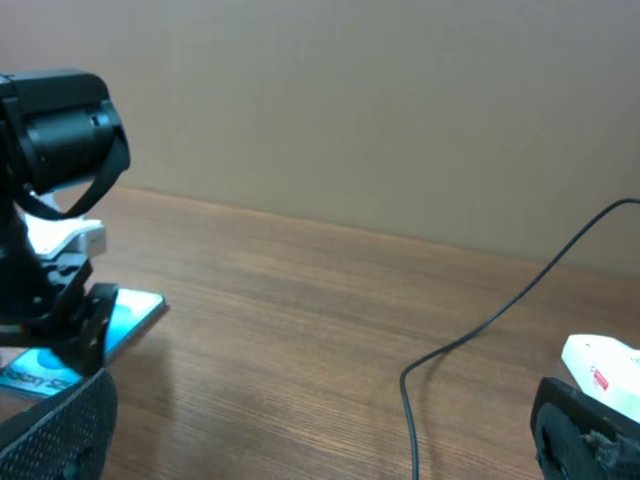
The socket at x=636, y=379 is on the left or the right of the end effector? Easy: right.
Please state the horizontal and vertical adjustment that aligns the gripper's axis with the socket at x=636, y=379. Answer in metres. The gripper should go 0.217 m right and 0.143 m down.
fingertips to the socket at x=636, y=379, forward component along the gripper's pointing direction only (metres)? About 0.162 m, forward only.
